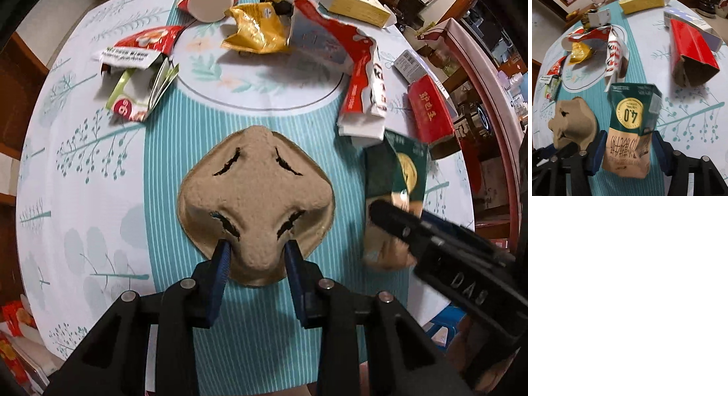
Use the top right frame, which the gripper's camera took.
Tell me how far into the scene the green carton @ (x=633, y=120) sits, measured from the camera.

0.100 m

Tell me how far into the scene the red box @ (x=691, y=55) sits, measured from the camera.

0.087 m

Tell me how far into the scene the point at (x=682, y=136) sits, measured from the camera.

0.122 m

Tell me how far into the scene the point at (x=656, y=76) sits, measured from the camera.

0.159 m

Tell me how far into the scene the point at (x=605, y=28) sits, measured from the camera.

0.135 m

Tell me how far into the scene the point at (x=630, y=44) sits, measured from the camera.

0.194 m

